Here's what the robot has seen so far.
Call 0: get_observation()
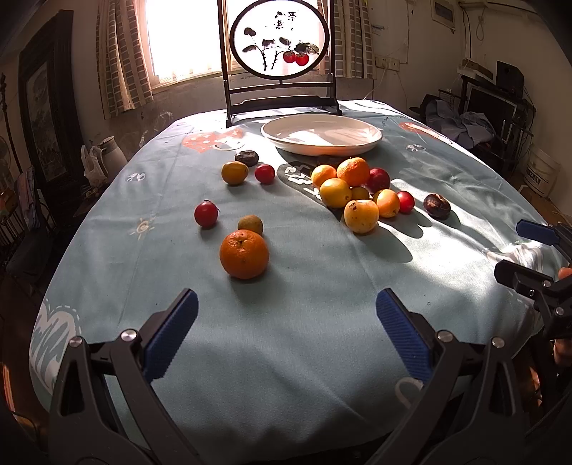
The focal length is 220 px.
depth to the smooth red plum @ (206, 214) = 24.9 centimeters
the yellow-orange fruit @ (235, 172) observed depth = 31.7 centimeters
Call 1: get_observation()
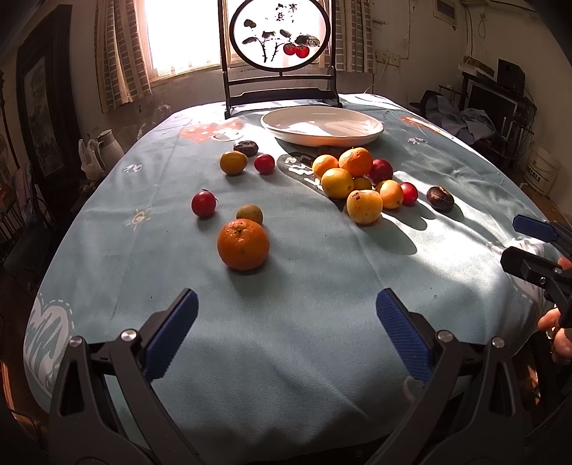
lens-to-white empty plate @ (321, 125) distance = 45.9 centimeters
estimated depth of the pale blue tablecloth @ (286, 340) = 14.0 centimeters
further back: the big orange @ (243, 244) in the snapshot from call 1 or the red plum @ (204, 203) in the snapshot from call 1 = the red plum
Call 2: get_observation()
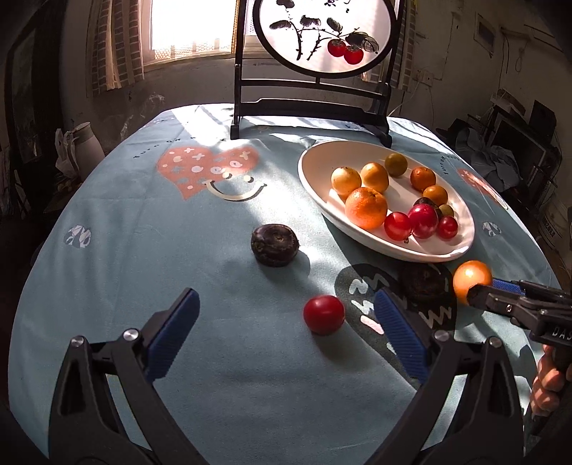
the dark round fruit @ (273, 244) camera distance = 19.0 centimeters
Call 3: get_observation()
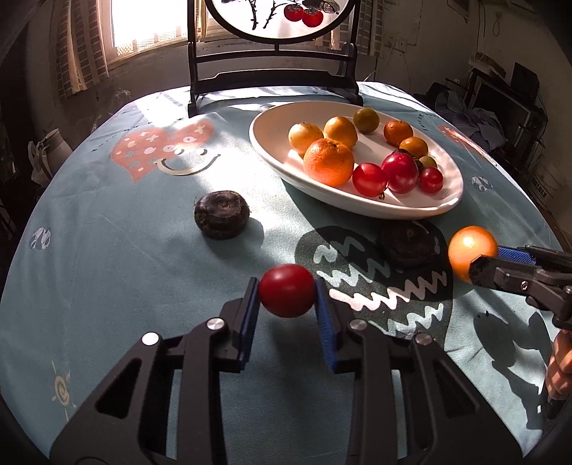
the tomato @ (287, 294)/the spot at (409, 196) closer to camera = the tomato @ (287, 294)
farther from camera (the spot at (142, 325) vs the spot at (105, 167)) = the spot at (105, 167)
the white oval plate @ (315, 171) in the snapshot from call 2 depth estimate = 28.5 centimeters
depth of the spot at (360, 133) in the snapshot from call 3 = 29.2 centimeters
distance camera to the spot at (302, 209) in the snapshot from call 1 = 25.5 centimeters
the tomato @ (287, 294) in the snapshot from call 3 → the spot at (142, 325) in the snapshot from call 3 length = 10.1 centimeters
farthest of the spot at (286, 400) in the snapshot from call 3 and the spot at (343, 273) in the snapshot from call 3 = the spot at (343, 273) in the snapshot from call 3
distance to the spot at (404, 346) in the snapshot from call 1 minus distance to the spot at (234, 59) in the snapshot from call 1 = -87.8 centimeters
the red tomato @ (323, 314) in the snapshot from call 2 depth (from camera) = 14.4 centimeters
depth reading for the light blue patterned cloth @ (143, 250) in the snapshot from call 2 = 18.4 centimeters
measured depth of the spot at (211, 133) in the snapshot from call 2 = 40.1 centimeters
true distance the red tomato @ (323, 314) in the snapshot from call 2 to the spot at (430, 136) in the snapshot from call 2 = 68.9 centimeters
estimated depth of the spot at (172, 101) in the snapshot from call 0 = 102.6 centimeters
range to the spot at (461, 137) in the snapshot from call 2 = 84.0 centimeters
